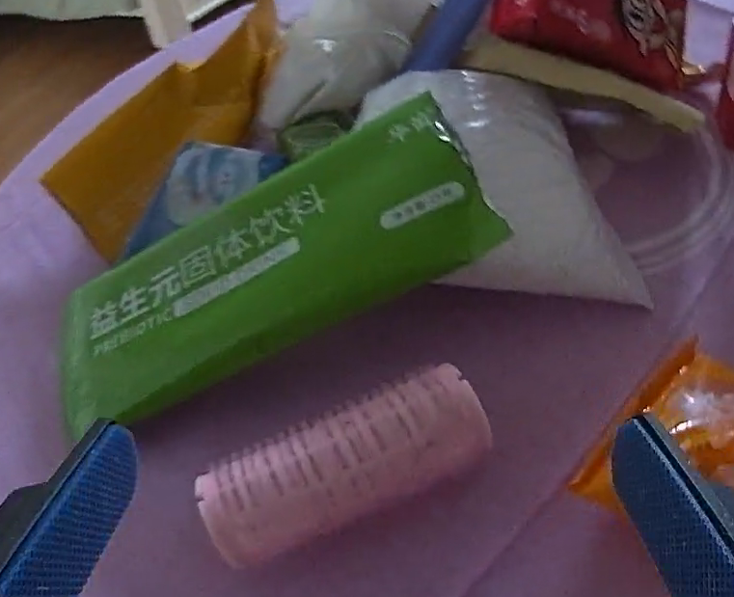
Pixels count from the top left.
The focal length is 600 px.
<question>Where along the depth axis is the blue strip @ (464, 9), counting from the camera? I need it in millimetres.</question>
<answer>226 millimetres</answer>
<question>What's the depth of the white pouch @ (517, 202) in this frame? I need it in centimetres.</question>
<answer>19.1 centimetres</answer>
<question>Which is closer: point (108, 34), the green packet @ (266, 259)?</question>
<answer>the green packet @ (266, 259)</answer>
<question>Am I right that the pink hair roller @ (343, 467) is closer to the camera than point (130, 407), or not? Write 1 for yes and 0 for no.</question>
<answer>1</answer>
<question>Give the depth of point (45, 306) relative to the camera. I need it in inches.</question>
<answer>8.5 inches</answer>
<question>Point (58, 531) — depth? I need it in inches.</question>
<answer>3.0 inches</answer>
